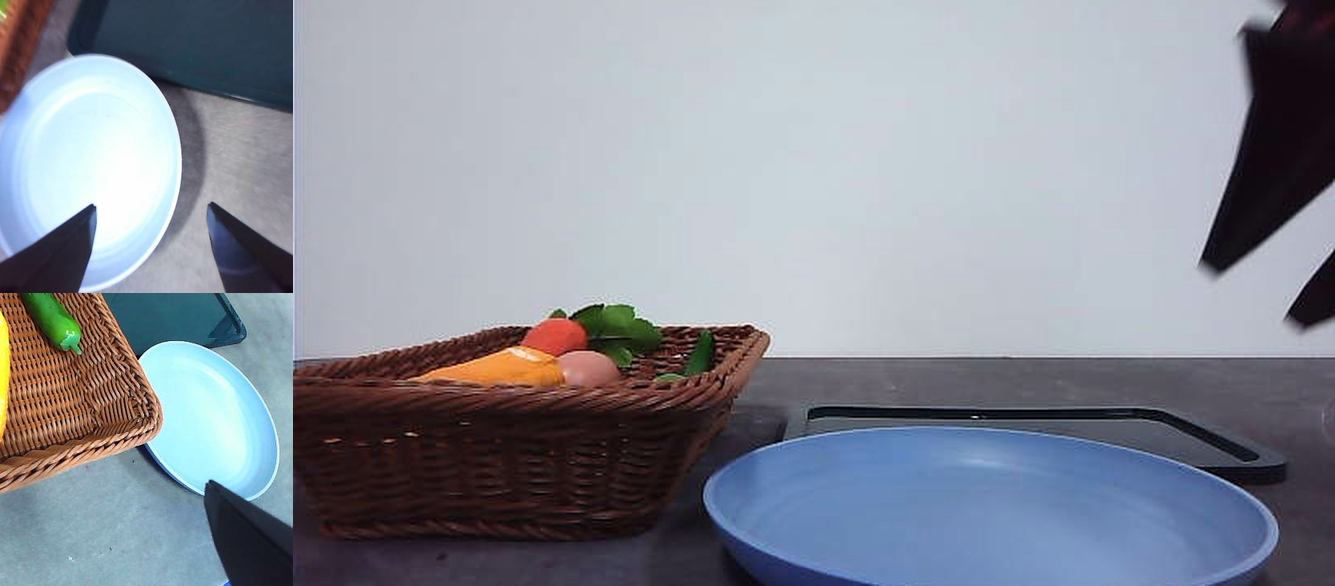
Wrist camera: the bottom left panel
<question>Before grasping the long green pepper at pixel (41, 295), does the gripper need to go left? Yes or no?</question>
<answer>Yes.</answer>
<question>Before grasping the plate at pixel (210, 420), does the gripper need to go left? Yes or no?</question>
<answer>No.</answer>
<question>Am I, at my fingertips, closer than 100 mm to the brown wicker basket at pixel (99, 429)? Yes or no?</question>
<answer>No.</answer>
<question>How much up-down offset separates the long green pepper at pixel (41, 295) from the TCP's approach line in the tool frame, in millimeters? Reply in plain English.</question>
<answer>Roughly 45 mm up.</answer>
